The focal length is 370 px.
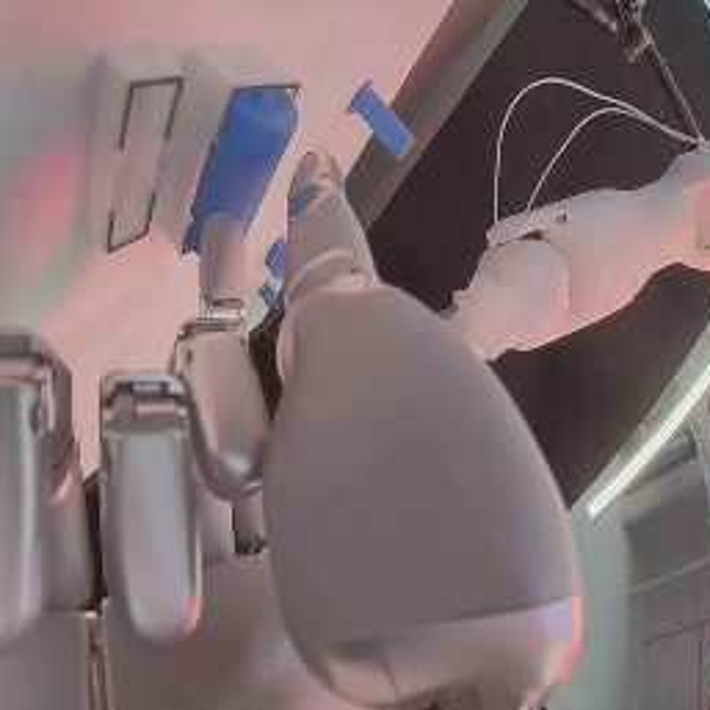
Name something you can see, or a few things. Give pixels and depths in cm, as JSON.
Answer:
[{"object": "board", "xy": [4, 1], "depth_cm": 3.7}]

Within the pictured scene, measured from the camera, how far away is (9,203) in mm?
69

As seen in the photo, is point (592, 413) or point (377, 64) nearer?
point (377, 64)

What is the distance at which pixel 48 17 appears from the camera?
0.049m

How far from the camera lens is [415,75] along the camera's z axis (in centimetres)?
30.2

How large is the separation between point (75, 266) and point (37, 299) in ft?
0.060

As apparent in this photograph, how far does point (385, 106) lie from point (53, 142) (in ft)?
0.602

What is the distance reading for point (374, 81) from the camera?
0.225 m

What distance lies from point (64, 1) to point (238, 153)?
68mm

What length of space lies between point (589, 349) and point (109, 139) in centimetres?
115.9

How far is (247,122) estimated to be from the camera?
106 millimetres

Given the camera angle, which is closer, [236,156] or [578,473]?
[236,156]

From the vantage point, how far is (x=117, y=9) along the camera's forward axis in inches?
2.45

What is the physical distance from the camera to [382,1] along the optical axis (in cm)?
16.2

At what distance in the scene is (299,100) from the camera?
166 millimetres

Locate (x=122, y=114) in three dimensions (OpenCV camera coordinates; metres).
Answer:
(-0.058, -0.050, 0.075)

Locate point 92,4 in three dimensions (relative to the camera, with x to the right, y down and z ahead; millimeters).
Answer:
(-58, -65, 56)
